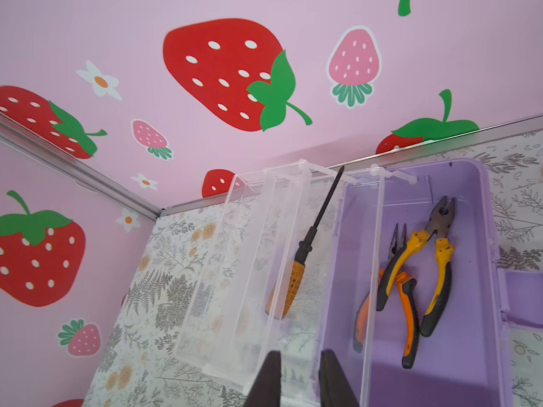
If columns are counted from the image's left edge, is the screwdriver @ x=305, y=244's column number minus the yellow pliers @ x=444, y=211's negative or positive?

negative

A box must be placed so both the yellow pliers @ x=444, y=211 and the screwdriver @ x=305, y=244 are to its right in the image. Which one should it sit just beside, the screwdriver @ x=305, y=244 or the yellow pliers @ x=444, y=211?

the screwdriver

